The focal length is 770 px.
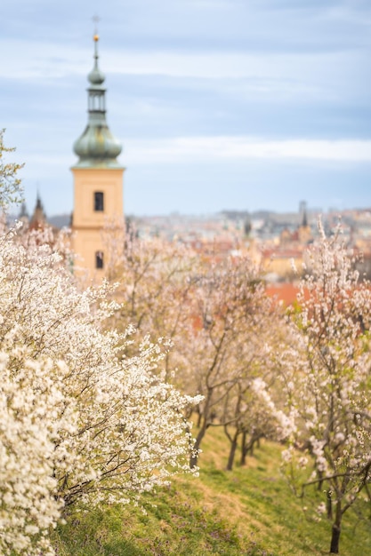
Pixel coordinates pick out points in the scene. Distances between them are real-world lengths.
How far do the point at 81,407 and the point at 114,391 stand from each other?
0.65m

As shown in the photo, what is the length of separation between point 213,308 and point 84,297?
11.4 meters

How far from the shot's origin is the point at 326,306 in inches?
761

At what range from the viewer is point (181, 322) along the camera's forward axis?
2808cm

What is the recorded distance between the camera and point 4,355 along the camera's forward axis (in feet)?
34.4

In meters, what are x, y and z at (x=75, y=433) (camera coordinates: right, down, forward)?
(-1.84, 2.61, 12.77)

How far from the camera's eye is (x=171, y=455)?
14094mm

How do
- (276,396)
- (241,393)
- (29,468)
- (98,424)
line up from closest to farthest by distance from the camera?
(29,468)
(98,424)
(241,393)
(276,396)

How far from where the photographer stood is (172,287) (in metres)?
29.3

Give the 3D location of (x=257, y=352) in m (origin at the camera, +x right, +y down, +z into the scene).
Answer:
(2.47, 2.54, 26.20)

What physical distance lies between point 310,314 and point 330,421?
8228 mm

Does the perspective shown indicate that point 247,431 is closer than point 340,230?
No

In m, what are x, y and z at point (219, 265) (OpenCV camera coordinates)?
(1.19, -0.45, 26.88)

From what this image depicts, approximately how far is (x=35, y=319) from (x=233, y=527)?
9.77 m

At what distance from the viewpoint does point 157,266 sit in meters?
30.8

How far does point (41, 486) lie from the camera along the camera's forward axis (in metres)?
10.6

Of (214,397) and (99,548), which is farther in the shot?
(214,397)

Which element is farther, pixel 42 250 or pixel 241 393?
pixel 241 393

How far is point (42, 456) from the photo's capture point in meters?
10.5

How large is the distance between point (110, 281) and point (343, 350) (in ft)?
52.9

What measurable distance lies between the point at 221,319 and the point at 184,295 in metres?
2.89

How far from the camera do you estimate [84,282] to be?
30234mm

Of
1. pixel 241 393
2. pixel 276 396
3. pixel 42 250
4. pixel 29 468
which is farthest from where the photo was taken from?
pixel 276 396
